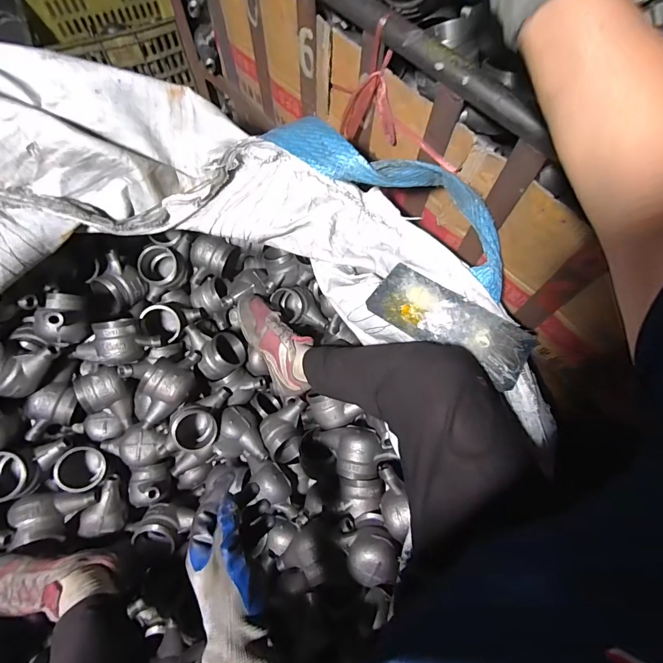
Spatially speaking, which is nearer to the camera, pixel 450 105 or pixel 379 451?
pixel 450 105

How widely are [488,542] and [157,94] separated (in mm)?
765

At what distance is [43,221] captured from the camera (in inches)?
21.05

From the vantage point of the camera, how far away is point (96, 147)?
527 mm

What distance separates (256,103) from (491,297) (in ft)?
2.21

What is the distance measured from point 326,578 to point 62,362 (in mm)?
593

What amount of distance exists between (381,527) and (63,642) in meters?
0.45

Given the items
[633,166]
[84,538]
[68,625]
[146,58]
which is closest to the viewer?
[633,166]

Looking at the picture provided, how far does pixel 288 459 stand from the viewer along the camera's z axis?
2.519ft

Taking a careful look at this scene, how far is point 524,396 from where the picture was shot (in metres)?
0.54

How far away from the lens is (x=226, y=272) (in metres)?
0.85

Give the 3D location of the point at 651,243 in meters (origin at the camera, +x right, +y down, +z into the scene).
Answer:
(0.202, -0.056, 0.234)

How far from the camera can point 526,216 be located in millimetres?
496

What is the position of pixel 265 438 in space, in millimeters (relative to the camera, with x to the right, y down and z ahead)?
(-132, 213, 738)

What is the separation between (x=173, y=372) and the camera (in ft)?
2.23

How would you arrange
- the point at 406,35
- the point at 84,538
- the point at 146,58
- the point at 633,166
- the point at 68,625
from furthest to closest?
the point at 146,58 > the point at 84,538 > the point at 68,625 > the point at 406,35 > the point at 633,166

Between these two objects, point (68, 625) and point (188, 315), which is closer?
point (68, 625)

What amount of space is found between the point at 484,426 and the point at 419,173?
0.32m

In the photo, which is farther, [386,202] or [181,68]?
[181,68]

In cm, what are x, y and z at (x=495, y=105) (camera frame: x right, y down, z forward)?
(18.7, -25.7, 42.2)

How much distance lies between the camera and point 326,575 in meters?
0.58

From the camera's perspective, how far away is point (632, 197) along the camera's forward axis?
23.9 cm

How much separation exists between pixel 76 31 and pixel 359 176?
148.2 centimetres
